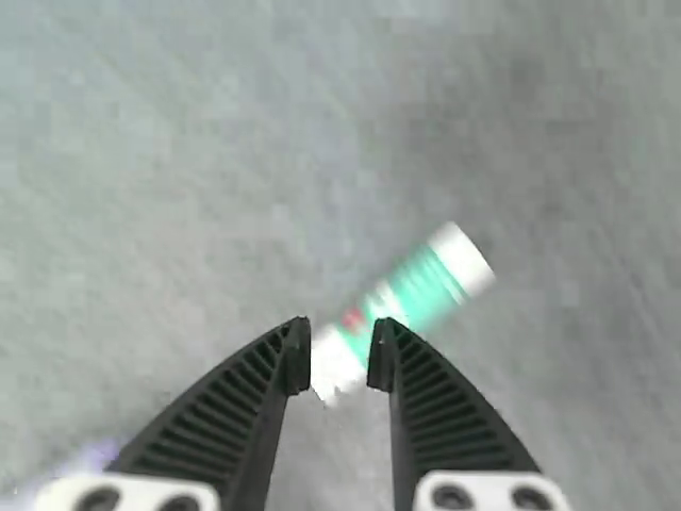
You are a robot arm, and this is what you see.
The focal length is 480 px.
The surface at (619, 386) has a depth from the camera of 0.185 meters.
The surface at (212, 236) and the surface at (348, 278) sit about 0.063 meters from each other.
The picture puts the surface at (587, 260) at a depth of 0.187 meters.
The camera sees the surface at (76, 215) at a depth of 0.222 meters.
In this image, the depth of the surface at (167, 416) is roughly 0.085 meters.
From where the picture was taken, the surface at (348, 278) is about 0.202 meters away.
From the surface at (167, 416) to the surface at (587, 260) it is 0.163 meters.
